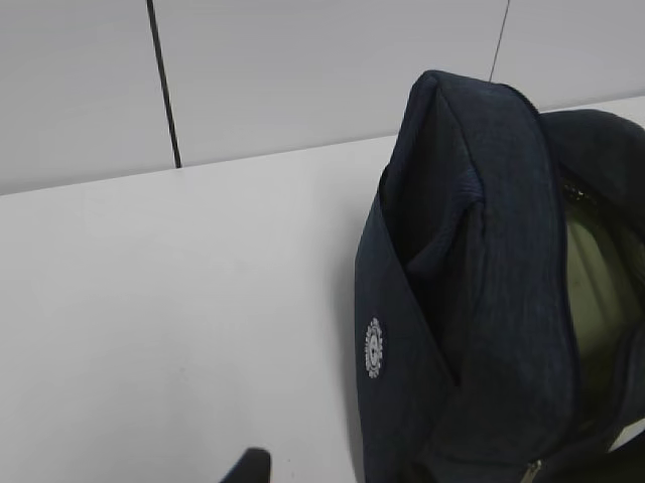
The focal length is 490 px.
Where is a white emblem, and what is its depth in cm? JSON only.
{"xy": [375, 334], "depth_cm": 28.8}
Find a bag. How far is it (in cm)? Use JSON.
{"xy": [500, 257], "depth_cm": 20.5}
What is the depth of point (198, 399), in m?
0.34
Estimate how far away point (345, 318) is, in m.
0.40
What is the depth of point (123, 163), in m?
0.51
